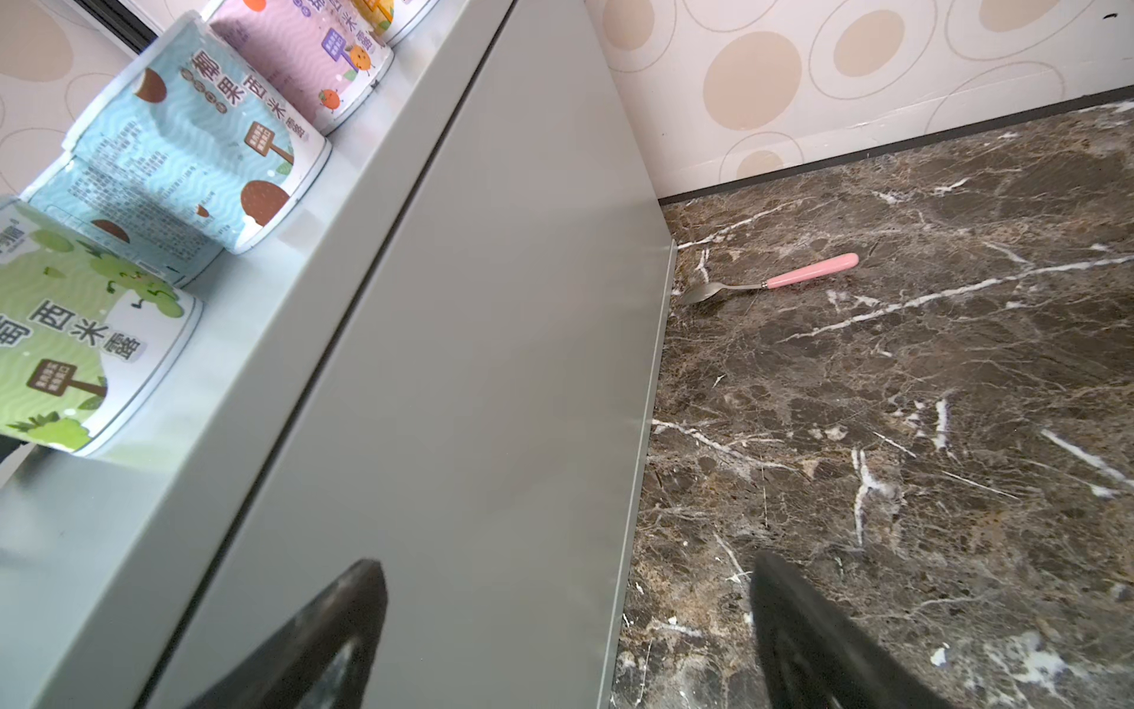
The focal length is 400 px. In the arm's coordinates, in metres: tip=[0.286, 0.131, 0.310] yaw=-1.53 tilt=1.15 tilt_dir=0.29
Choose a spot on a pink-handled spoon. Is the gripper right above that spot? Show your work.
Pink-handled spoon: pixel (844, 262)
Where the gripper would land: (746, 630)
Offset right in the image ~ 0.169 m
Offset up in the image ~ 0.282 m
Image right, in the arm's axes = (cos(yaw), sin(yaw)) = (cos(-1.53), sin(-1.53)) = (0.041, -0.999)
Image up, in the arm's axes = (-sin(yaw), cos(yaw)) = (0.999, 0.041)
Move = offset right * image right + offset up * image up = 0.169 * (0.041, -0.999) + 0.282 * (0.999, 0.041) = (0.289, -0.157) m
Target = tip + move = (0.286, 0.131) + (0.289, -0.157) = (0.575, -0.026) m
Distance to move = sqrt(0.289**2 + (-0.157)**2) = 0.329 m
Lined up (within 0.02 m)? 0.329 >= 0.02, so no
